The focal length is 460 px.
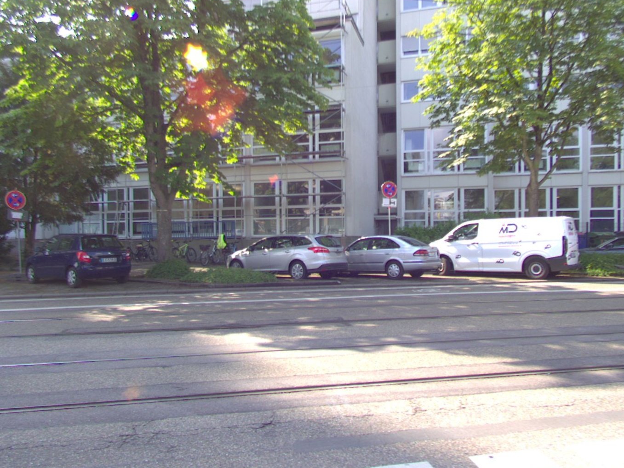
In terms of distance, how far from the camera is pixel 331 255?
43.8 ft

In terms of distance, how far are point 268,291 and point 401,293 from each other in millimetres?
3466

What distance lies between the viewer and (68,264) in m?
12.6

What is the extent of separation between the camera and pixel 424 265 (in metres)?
13.9

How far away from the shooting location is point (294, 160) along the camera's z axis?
23.3 metres

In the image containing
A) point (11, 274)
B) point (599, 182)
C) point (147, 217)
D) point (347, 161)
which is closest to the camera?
point (11, 274)

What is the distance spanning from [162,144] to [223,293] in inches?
223

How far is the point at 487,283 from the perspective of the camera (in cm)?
1214

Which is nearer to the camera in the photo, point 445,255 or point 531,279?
point 531,279

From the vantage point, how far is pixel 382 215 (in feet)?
93.0

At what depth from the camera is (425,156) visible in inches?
1116

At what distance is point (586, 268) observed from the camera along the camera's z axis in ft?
49.7

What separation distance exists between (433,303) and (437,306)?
54 cm

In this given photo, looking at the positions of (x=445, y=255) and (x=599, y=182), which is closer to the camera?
(x=445, y=255)

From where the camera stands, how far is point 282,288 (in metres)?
12.1

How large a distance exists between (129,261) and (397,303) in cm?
791

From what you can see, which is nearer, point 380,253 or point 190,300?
point 190,300

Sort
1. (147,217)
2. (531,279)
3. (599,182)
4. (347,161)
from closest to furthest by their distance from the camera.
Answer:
(531,279), (347,161), (599,182), (147,217)

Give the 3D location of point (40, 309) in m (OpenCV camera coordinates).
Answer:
(-6.19, 1.68, 10.63)

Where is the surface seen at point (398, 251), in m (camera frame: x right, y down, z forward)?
(2.73, 0.54, 14.41)

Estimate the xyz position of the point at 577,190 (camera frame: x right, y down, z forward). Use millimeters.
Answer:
(17605, -2783, 29937)

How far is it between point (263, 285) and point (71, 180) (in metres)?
8.96

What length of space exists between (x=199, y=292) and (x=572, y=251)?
35.1 feet
